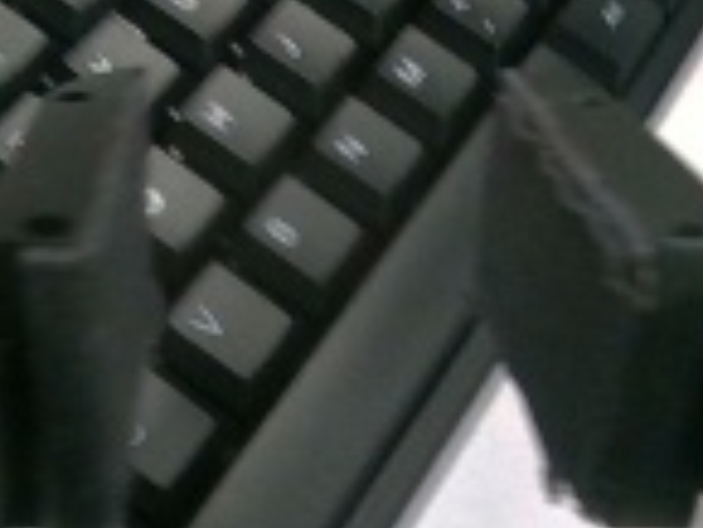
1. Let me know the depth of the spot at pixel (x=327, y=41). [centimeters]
17.2 cm
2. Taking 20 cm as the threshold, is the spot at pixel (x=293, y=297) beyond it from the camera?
No
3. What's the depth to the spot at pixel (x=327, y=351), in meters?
0.151 m
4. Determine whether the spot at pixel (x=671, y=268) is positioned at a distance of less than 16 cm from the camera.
Yes
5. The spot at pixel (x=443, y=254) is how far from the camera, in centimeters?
16.3 cm
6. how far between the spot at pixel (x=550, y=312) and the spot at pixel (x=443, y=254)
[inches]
2.6 in
